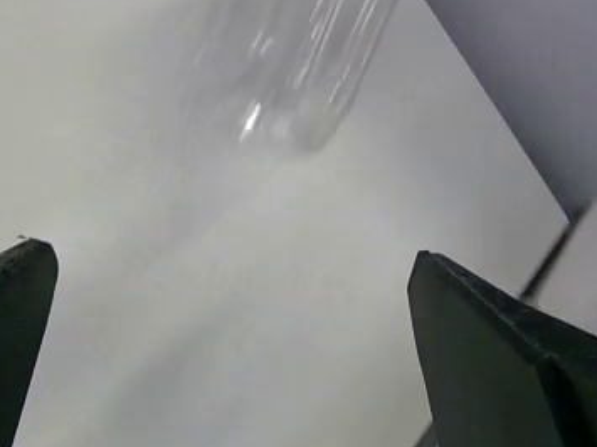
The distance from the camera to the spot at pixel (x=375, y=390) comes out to 0.465 metres.
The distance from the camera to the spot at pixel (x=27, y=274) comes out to 0.133 metres.
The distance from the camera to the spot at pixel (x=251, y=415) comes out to 0.400 metres.
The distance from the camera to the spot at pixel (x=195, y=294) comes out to 0.402 metres.
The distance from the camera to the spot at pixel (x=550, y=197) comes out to 0.679 metres.
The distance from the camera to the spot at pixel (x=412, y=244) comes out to 0.532 metres.
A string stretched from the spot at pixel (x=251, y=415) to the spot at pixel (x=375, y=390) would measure 0.104 metres.
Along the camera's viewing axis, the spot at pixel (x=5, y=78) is 0.368 metres out.
